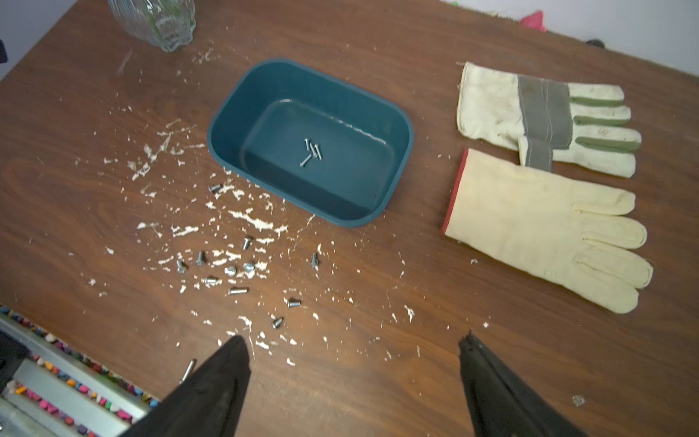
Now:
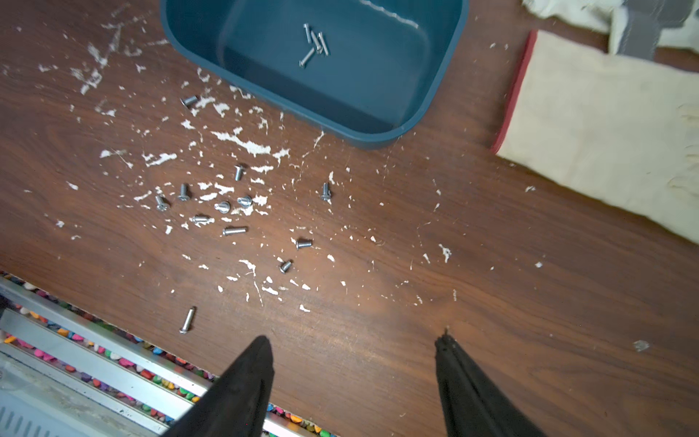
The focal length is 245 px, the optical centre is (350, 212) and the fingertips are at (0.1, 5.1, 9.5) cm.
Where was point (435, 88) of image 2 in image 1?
[395, 183]
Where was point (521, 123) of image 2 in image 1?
[461, 211]
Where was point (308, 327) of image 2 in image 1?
[292, 380]
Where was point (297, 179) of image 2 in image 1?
[292, 249]
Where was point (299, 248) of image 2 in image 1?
[290, 307]
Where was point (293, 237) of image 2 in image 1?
[285, 297]
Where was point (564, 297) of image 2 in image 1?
[509, 354]
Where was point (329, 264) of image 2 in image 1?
[313, 322]
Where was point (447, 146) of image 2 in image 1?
[408, 226]
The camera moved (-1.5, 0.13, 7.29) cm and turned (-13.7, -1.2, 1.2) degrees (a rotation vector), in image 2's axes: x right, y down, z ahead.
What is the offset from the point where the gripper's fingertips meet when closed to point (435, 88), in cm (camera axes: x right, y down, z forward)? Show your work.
In image 1: (395, 183)
Lens distortion: small, but non-square pixels can throw off triangulation
Estimated depth ~ 19.4 cm
Right of the camera ~ 6.7 cm
Down from the camera ~ -9.2 cm
From the fingertips = (right, down, depth) - fingertips = (6.7, -9.2, 19.4) - (0.1, 5.1, 9.5) = (6.6, -14.3, 9.9) cm
Between the fingers? no
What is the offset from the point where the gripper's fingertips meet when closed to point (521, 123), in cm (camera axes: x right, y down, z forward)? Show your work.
In image 1: (461, 211)
Lens distortion: small
Without the rotation = (461, 211) rotated by (13.7, 1.2, -1.2) degrees = (470, 148)
Disparity in x = 470 - 521 = -51 px
Pixels from centre = 470 - 350 = 120 px
Depth = (focal length * move right - pixels from centre * move ahead) / disparity = (245 * (-1.5) - 120 * 7.29) / (-51) = (-367.5 - 874.8) / (-51) = -1242.3 / (-51) = 24.4 cm
Right of the camera ~ 17.1 cm
Down from the camera ~ -8.2 cm
From the fingertips = (right, down, depth) - fingertips = (17.1, -8.2, 24.4) - (0.1, 5.1, 9.5) = (17.0, -13.3, 14.9) cm
Between the fingers? no
